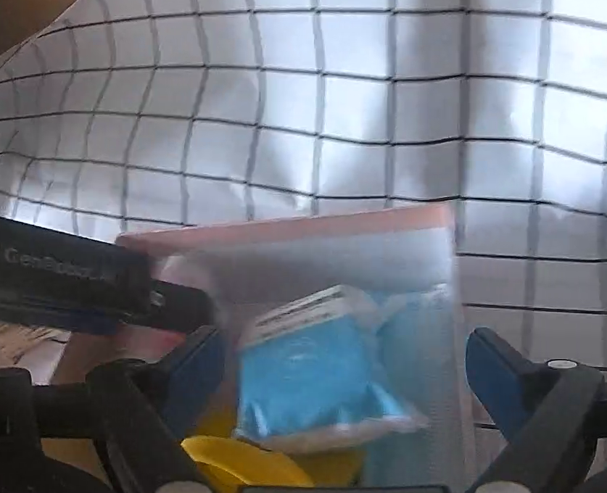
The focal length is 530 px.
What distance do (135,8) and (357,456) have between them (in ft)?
1.06

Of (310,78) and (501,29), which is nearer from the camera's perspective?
(501,29)

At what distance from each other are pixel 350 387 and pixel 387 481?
47 millimetres

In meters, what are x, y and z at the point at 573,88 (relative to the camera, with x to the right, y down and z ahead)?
(0.142, -0.082, 0.255)

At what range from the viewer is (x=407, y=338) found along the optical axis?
276mm

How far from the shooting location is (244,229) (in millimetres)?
292

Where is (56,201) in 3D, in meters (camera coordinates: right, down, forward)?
(-0.197, -0.033, 0.402)

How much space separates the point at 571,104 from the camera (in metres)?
0.26

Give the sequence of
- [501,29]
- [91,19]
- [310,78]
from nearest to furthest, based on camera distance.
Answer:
[501,29] → [310,78] → [91,19]

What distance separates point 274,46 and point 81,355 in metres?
0.21

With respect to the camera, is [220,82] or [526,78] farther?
[220,82]

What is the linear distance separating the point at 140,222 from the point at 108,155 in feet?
0.18

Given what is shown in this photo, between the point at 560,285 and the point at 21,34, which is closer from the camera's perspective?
the point at 560,285

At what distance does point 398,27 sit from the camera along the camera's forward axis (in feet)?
0.89

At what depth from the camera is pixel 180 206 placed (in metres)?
0.37

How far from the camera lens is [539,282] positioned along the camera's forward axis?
0.965ft

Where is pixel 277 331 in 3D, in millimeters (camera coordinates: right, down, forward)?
(-12, 40, 256)

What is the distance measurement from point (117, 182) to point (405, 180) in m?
0.20

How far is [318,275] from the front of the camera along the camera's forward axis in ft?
1.00

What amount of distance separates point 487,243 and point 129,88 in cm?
27.3

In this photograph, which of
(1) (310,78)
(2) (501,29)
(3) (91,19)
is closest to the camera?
(2) (501,29)

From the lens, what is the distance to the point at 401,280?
0.30 meters

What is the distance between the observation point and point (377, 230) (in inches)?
11.01
